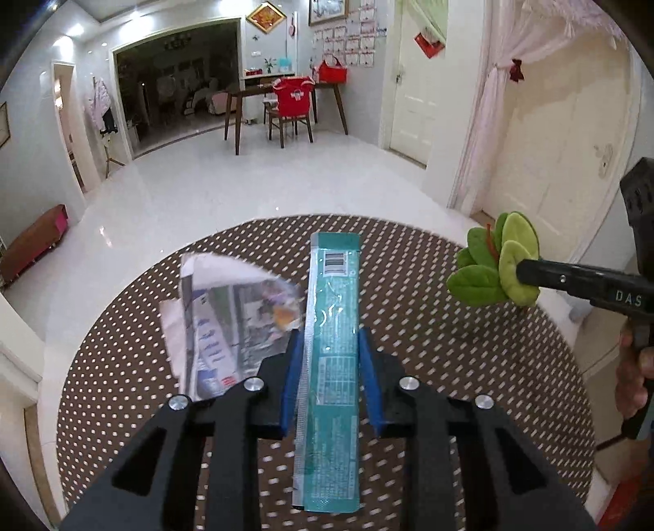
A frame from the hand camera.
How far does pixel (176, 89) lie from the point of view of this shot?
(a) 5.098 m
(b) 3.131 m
b
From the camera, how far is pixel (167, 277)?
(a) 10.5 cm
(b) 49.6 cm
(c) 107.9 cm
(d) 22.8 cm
d
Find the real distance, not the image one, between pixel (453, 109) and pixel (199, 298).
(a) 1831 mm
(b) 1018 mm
a
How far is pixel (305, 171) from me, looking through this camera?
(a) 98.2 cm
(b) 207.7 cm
b
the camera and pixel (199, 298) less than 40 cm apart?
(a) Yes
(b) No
a
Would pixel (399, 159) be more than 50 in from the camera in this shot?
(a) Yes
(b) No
a
